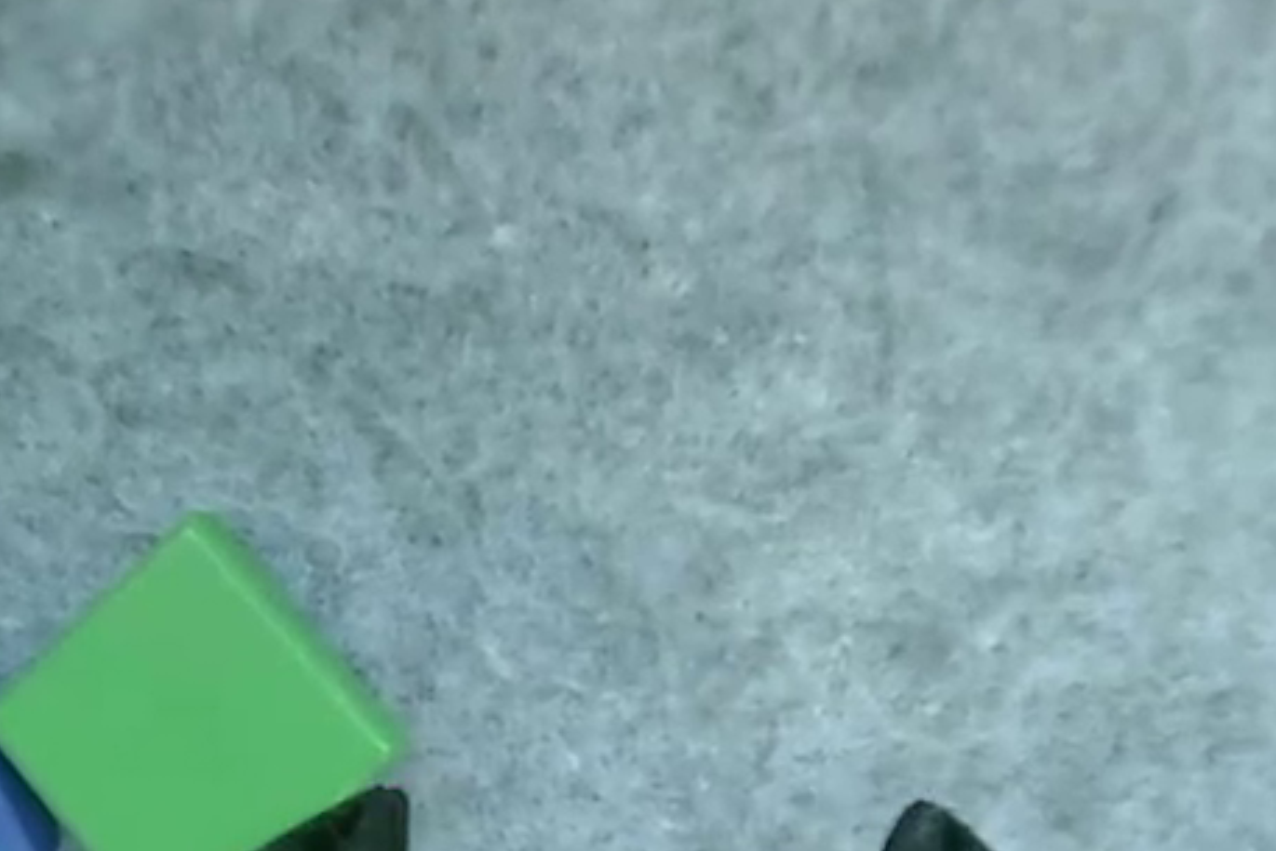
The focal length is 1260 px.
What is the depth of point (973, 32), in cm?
12.8
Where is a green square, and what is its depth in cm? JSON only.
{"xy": [191, 726], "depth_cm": 13.8}
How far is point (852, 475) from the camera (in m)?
0.14
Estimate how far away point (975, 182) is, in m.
0.13
